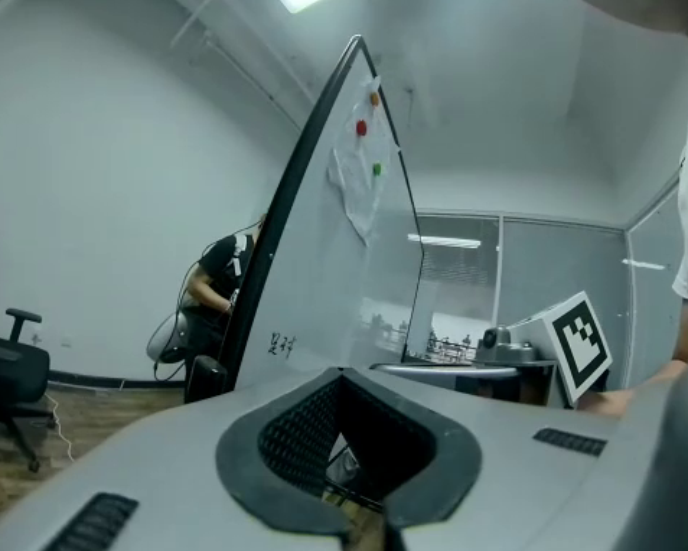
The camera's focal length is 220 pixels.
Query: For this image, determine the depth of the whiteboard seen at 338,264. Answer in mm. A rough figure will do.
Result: Roughly 351 mm.
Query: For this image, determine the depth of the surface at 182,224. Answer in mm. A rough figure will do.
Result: Roughly 1639 mm.
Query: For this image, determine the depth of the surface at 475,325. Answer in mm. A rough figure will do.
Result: Roughly 1666 mm.
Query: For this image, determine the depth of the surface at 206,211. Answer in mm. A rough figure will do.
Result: Roughly 1809 mm.
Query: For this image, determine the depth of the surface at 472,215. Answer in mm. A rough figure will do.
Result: Roughly 1855 mm.
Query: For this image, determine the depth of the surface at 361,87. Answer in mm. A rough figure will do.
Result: Roughly 321 mm.
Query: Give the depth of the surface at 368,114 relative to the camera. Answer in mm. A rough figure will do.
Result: Roughly 363 mm from the viewpoint.
